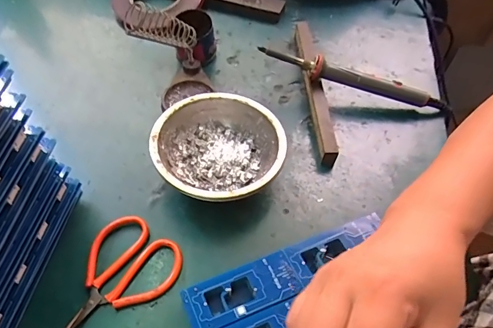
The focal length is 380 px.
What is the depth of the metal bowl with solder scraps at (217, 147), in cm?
38.8
